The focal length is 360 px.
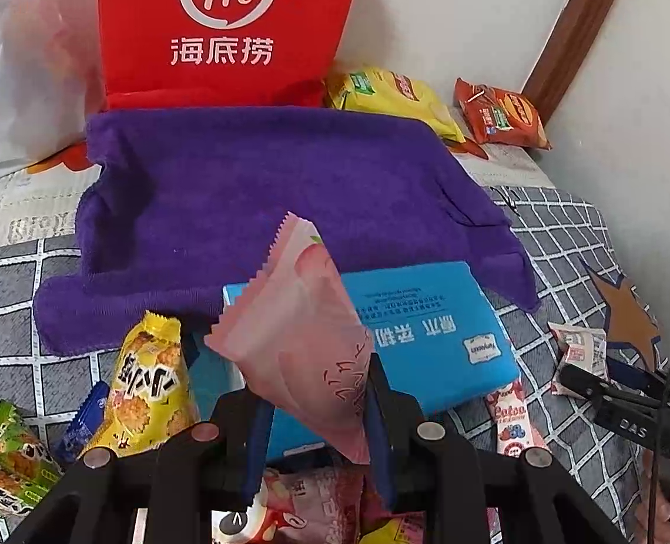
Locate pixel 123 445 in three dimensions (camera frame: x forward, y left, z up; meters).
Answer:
(0.122, 0.089, -0.074)

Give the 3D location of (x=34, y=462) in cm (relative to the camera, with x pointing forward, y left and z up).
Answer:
(10.8, 14.1, -9.1)

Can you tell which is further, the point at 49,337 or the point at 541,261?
the point at 541,261

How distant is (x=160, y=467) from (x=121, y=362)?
0.370 ft

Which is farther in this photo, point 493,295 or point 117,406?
point 493,295

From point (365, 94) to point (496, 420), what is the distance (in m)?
0.36

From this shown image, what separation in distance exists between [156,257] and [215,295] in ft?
0.24

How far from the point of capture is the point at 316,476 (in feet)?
0.50

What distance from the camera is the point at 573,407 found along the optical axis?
250mm

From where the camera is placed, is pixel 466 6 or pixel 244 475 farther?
pixel 466 6

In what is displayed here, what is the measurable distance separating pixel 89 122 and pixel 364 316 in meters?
0.29

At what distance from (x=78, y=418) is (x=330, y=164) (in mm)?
300

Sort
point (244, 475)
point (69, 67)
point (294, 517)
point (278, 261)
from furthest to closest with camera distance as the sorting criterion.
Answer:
point (69, 67)
point (294, 517)
point (278, 261)
point (244, 475)

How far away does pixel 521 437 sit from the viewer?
0.639ft

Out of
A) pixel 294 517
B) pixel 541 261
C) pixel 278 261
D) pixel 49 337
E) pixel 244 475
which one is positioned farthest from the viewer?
pixel 541 261

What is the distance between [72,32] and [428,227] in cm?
40.4

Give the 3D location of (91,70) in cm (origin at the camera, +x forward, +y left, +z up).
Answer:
(26.7, 24.8, 21.0)

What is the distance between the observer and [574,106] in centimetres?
52.3

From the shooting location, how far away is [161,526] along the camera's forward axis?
4.4cm

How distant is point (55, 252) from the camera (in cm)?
20.4

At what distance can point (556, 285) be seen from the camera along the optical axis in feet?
1.09

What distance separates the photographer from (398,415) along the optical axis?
83mm

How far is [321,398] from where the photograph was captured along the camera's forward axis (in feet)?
0.32
